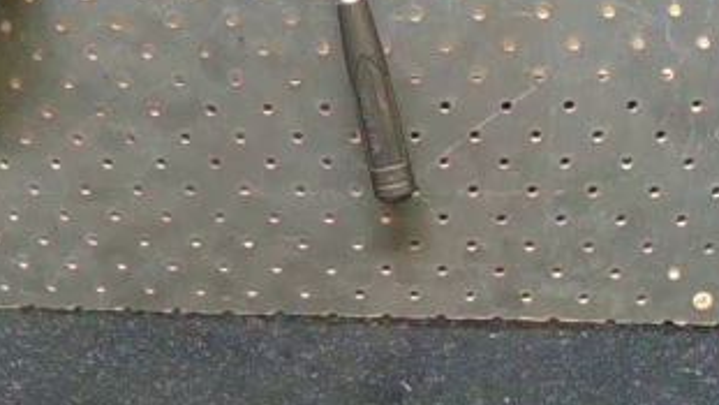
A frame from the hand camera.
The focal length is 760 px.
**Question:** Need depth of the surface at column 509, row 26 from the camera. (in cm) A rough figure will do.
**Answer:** ~31 cm

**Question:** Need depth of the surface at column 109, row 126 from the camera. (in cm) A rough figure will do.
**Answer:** ~35 cm

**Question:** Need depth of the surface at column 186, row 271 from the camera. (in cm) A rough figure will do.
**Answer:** ~37 cm

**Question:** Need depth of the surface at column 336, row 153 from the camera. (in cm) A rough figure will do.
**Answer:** ~34 cm

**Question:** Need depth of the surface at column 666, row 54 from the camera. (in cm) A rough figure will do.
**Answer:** ~31 cm

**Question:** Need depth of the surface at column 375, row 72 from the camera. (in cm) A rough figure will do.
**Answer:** ~32 cm

